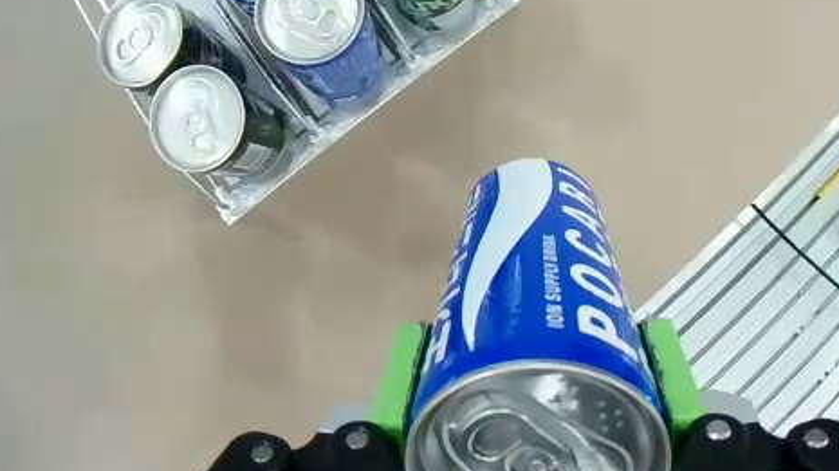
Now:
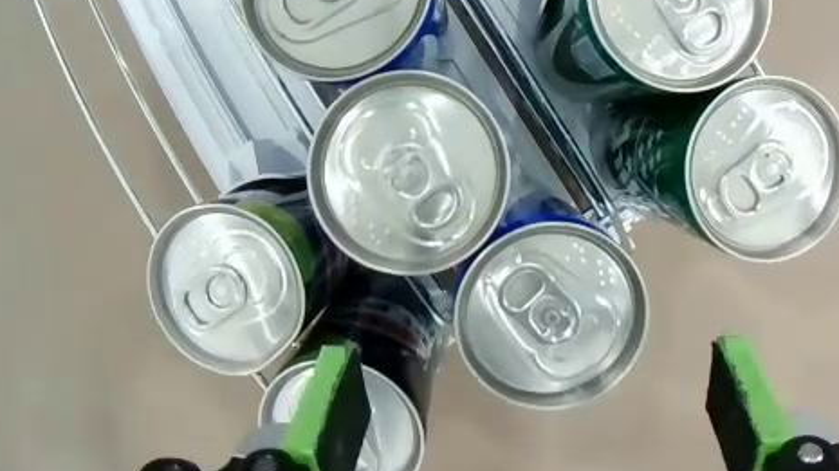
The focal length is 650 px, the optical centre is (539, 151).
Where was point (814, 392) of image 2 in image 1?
[617, 206]
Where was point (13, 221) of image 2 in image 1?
[6, 120]
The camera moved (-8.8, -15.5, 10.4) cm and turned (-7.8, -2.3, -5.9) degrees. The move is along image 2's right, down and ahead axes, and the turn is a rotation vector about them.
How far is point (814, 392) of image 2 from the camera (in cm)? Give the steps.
In image 1: (617, 206)
Lens distortion: too large to triangulate
Estimated depth: about 33.4 cm
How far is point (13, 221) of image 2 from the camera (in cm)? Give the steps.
In image 1: (6, 120)
Lens distortion: too large to triangulate
Estimated depth: about 27.7 cm
